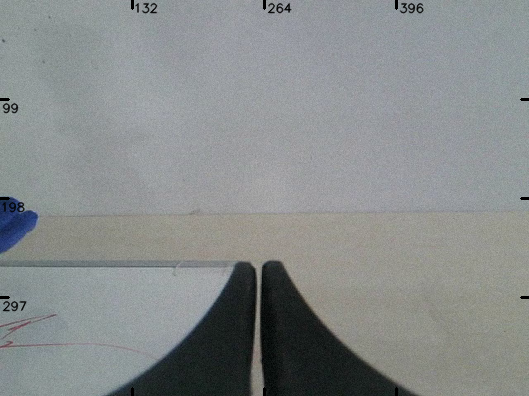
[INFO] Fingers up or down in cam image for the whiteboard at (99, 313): down
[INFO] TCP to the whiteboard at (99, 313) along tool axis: 287 millimetres
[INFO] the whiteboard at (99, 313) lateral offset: 183 millimetres left
